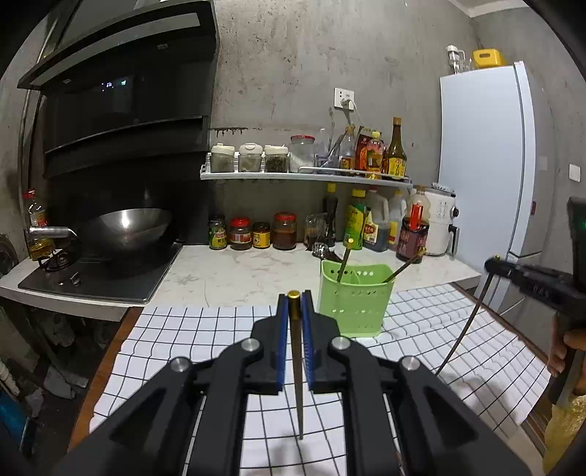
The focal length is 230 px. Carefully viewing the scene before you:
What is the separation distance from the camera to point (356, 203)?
0.849 m

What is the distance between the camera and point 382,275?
1.462ft

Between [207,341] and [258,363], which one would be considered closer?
[258,363]

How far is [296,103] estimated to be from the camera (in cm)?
73.8

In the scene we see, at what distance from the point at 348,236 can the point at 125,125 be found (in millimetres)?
1003

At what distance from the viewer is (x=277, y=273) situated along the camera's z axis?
0.681 meters

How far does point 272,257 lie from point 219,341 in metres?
0.436

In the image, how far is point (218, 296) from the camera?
54.4 cm

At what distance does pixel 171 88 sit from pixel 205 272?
0.668 metres

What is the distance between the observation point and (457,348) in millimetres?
354

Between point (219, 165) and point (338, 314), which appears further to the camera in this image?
point (219, 165)

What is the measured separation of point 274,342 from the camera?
0.276 feet

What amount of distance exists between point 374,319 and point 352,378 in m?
0.390

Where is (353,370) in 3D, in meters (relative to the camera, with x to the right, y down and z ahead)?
(0.020, 0.041, 0.064)

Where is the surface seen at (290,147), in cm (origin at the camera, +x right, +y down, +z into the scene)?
(-0.7, -34.8, 73.2)

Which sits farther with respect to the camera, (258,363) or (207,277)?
(207,277)

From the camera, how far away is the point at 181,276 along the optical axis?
2.015 feet

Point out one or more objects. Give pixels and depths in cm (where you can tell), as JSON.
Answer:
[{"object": "white fridge", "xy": [483, 176]}, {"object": "green perforated utensil basket", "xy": [354, 298], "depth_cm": 39.2}, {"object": "checked cloth", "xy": [440, 341], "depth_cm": 38.6}, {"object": "wok", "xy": [125, 227], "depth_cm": 68.1}, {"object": "brown chopstick", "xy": [297, 370]}, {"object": "marble counter", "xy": [234, 271], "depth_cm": 67.3}]
